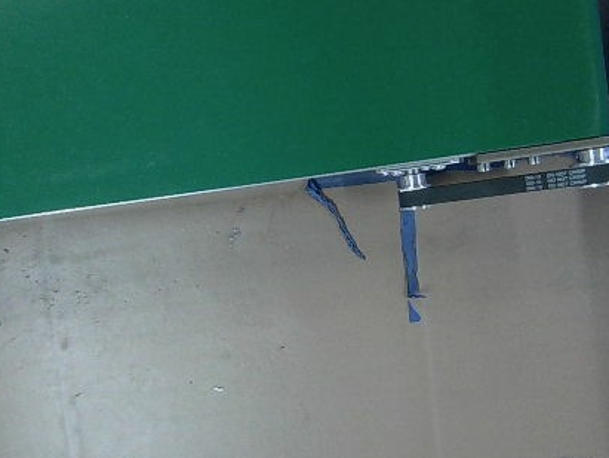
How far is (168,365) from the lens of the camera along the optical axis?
0.477 meters

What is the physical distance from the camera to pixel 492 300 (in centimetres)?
46.7

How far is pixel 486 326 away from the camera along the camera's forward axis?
18.41 inches

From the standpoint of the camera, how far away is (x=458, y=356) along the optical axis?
469mm

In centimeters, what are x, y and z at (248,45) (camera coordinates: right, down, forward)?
(-3.2, -10.5, 39.5)

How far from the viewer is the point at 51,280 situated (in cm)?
47.6

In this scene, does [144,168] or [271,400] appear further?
[271,400]

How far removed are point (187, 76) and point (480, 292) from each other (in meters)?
0.238

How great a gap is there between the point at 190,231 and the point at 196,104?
0.106 metres

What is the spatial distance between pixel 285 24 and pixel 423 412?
0.888ft

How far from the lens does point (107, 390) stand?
479 millimetres

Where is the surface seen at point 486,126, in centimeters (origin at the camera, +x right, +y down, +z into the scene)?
(10.3, -5.8, 39.1)

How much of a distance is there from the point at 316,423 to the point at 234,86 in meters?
0.235

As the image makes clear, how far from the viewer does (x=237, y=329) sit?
0.474 m

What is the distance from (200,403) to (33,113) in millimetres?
222

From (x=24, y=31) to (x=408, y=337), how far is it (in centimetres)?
30.8

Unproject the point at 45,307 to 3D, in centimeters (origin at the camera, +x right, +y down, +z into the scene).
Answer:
(-18.1, 5.5, 47.7)

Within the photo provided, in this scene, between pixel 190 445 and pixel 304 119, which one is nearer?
pixel 304 119

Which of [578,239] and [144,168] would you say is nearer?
[144,168]

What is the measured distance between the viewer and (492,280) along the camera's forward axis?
0.466 m

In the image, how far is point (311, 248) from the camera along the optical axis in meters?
0.469
